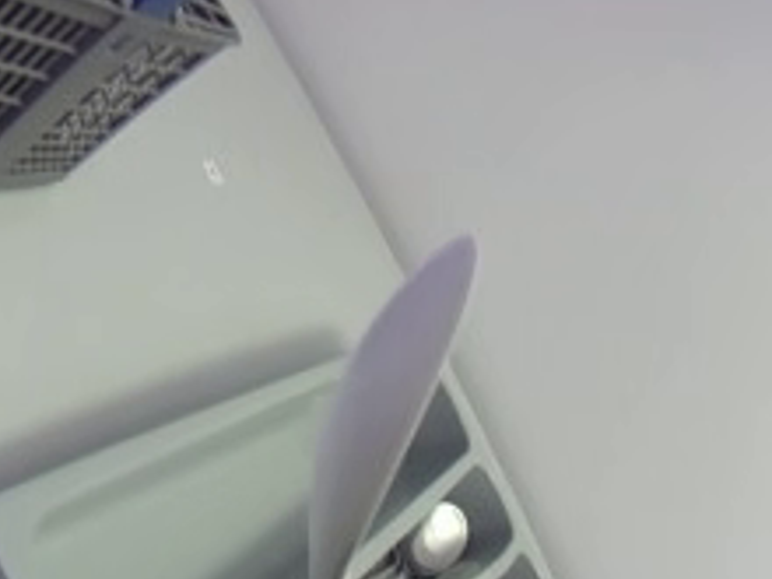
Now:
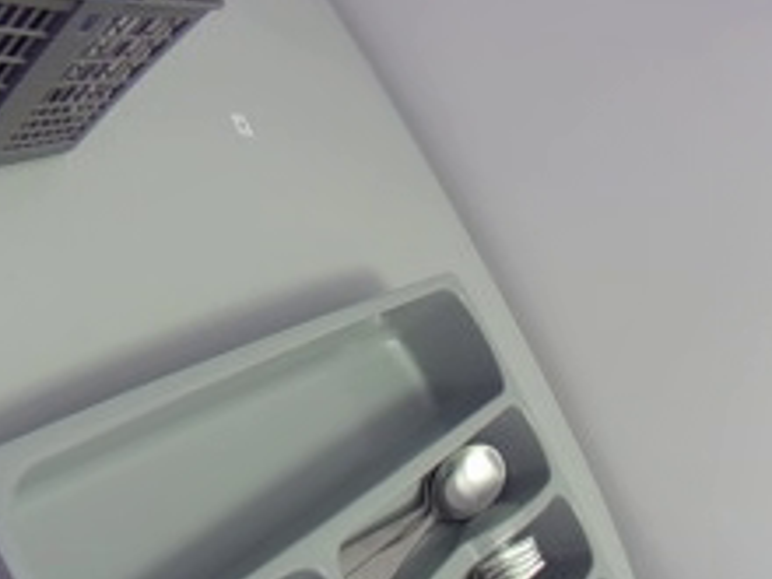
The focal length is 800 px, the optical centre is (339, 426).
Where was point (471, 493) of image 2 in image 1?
[438, 550]
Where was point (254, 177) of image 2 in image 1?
[228, 225]
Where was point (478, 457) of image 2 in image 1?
[444, 516]
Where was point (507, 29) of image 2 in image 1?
[464, 93]
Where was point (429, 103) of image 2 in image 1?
[382, 163]
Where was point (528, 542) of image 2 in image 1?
out of view
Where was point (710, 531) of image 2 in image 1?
out of view
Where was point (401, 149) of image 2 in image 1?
[356, 207]
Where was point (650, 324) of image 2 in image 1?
[596, 386]
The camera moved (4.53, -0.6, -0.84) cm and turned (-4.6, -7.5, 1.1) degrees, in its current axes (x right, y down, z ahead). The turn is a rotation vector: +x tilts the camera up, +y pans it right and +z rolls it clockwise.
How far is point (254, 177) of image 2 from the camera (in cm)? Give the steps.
Match in image 1: (228, 225)
Lens distortion: too large to triangulate
Depth ≈ 49.1 cm
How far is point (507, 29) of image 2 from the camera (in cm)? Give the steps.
Match in image 1: (464, 93)
Lens distortion: too large to triangulate
Depth ≈ 66.1 cm
